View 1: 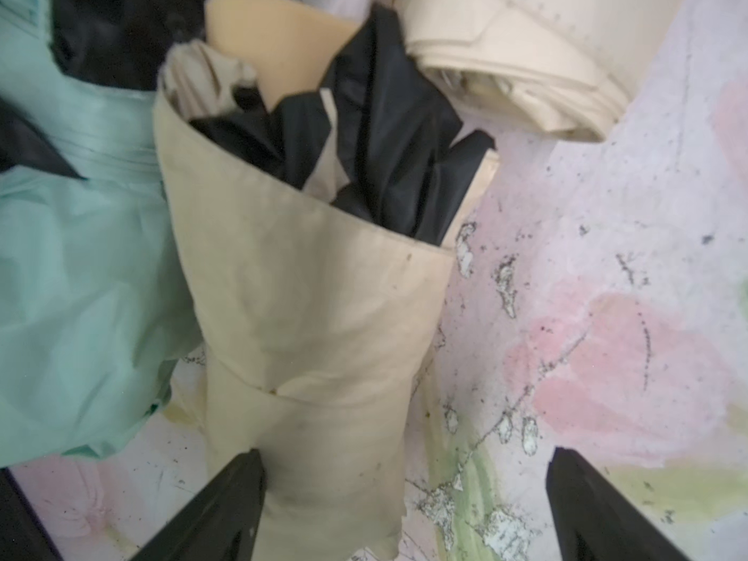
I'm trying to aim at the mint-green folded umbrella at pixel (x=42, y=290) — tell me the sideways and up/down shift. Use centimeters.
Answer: 9.0 cm to the left, 4.4 cm up
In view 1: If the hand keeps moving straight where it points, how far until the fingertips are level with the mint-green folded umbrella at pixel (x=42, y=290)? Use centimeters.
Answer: 1.5 cm
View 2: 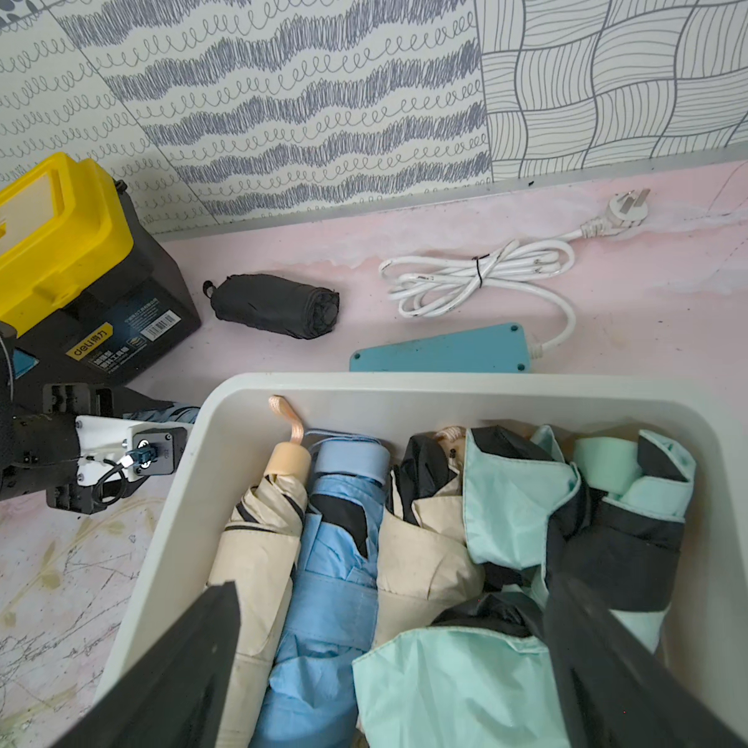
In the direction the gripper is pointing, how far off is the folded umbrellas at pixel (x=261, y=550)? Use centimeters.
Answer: 10.8 cm
